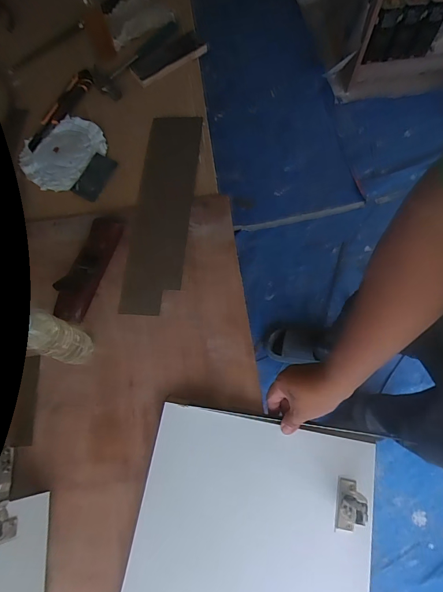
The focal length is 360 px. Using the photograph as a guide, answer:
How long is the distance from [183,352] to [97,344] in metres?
0.15

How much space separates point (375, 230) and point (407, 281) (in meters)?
1.07

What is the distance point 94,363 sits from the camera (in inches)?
23.30

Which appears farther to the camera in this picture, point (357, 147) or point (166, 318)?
point (357, 147)

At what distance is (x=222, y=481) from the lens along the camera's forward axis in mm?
537

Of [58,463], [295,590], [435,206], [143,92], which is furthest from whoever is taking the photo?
[143,92]

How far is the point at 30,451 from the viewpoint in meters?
0.55

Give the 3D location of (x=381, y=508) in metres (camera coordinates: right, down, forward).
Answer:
(0.467, 0.619, 1.055)

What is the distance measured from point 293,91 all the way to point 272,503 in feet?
4.86

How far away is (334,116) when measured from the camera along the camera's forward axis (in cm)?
148.6

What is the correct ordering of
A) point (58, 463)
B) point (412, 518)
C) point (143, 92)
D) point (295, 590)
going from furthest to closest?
point (412, 518) → point (143, 92) → point (58, 463) → point (295, 590)

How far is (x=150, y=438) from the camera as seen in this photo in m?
0.56

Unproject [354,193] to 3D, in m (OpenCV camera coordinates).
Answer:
(0.516, -0.397, 1.393)

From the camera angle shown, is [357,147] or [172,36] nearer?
[172,36]

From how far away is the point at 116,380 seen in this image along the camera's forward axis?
58.3 centimetres

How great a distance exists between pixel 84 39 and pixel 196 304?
0.69 m

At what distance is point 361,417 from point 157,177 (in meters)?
0.73

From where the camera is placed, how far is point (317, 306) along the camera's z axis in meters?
1.25

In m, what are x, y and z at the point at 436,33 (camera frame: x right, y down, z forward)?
(0.833, -1.015, 1.385)

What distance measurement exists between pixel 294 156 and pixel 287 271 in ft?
1.63

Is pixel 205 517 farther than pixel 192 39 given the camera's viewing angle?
No

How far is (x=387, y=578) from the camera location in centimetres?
99.7

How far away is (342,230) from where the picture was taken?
1.33 meters
